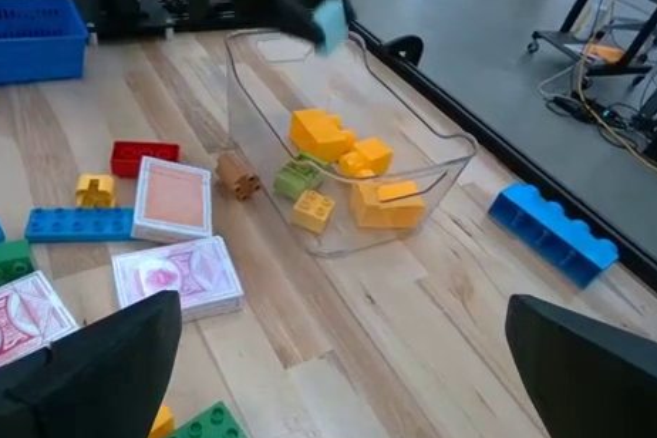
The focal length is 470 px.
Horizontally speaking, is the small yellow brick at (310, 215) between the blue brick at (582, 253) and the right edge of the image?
No.
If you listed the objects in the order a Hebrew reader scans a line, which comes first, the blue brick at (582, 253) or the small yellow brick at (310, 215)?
The blue brick.
